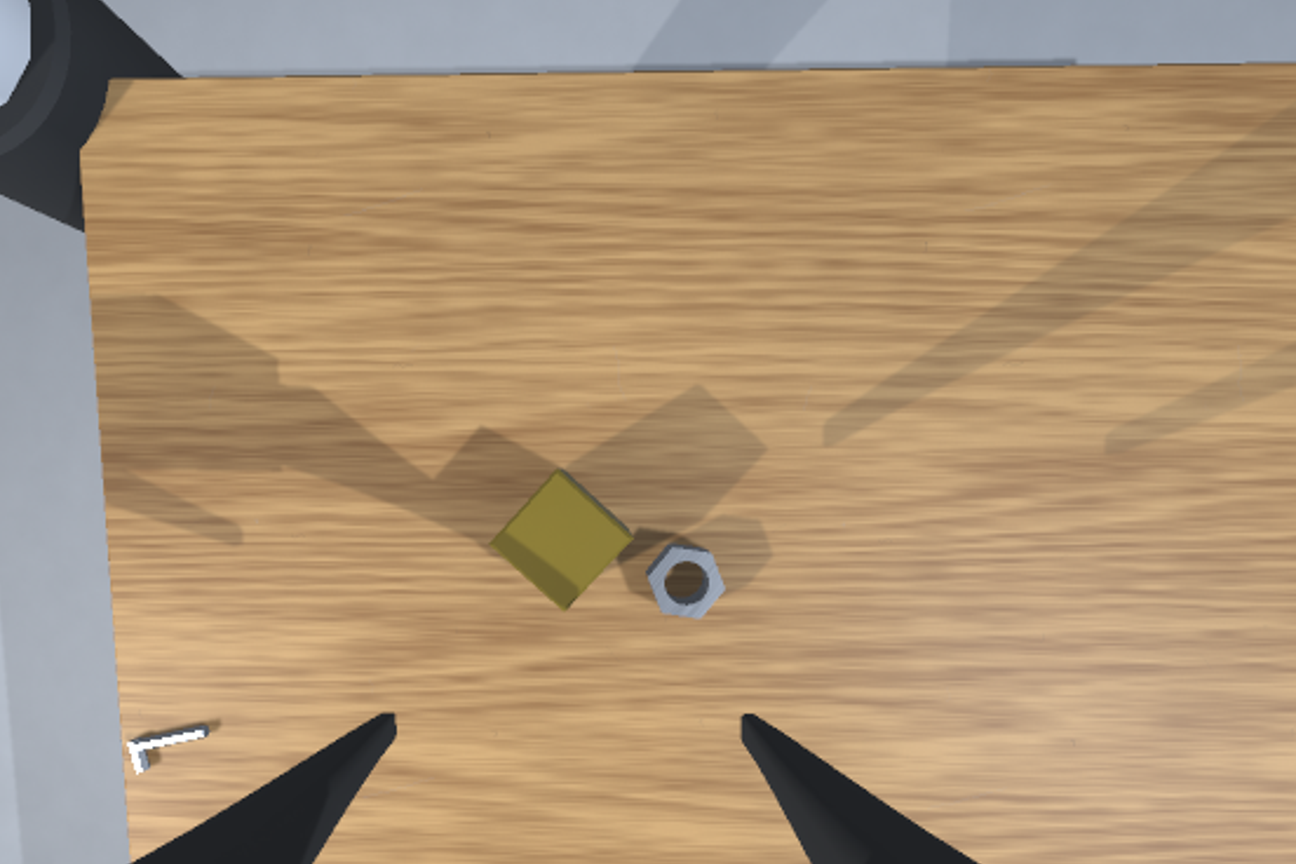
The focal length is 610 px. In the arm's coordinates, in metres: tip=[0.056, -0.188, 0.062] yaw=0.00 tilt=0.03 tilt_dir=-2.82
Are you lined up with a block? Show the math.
Block: pixel (562, 538)
Spot straight below the gripper: (578, 635)
Error right in the image ≈ -0.004 m
Error up in the image ≈ 0.043 m
Image right, in the arm's axes = (cos(yaw), sin(yaw)) = (cos(0.00), sin(0.00)) = (1.000, 0.000)
Image up, in the arm's axes = (-sin(yaw), cos(yaw)) = (0.000, 1.000)
Move = error right × image right + error up × image up = -0.004 × (1.000, 0.000) + 0.043 × (0.000, 1.000) = (-0.004, 0.043) m
Goal = tip + move = (0.056, -0.188) + (-0.004, 0.043) = (0.052, -0.145) m
Length of the move = √((-0.004)² + 0.043²) = 0.043 m
Lined up (within 0.02 m)? 0.043 ≥ 0.02, so no
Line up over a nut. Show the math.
Nut: pixel (689, 602)
Spot straight below the gripper: (578, 635)
Error right in the image ≈ 0.044 m
Error up in the image ≈ 0.016 m
Image right, in the arm's axes = (cos(yaw), sin(yaw)) = (cos(0.00), sin(0.00)) = (1.000, 0.000)
Image up, in the arm's axes = (-sin(yaw), cos(yaw)) = (0.000, 1.000)
Move = error right × image right + error up × image up = 0.044 × (1.000, 0.000) + 0.016 × (0.000, 1.000) = (0.044, 0.016) m
Goal = tip + move = (0.056, -0.188) + (0.044, 0.016) = (0.100, -0.172) m
Length of the move = √(0.044² + 0.016²) = 0.047 m
Lined up to begin with (within 0.02 m)? 0.047 ≥ 0.02, so no
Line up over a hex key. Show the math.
Hex key: pixel (163, 740)
Spot straight below the gripper: (578, 635)
Error right in the image ≈ -0.172 m
Error up in the image ≈ -0.045 m
Image right, in the arm's axes = (cos(yaw), sin(yaw)) = (cos(0.00), sin(0.00)) = (1.000, 0.000)
Image up, in the arm's axes = (-sin(yaw), cos(yaw)) = (0.000, 1.000)
Move = error right × image right + error up × image up = -0.172 × (1.000, 0.000) + (-0.045) × (0.000, 1.000) = (-0.172, -0.045) m
Goal = tip + move = (0.056, -0.188) + (-0.172, -0.045) = (-0.116, -0.233) m
Length of the move = √((-0.172)² + (-0.045)²) = 0.178 m
Lined up to begin with (within 0.02 m)? 0.178 ≥ 0.02, so no
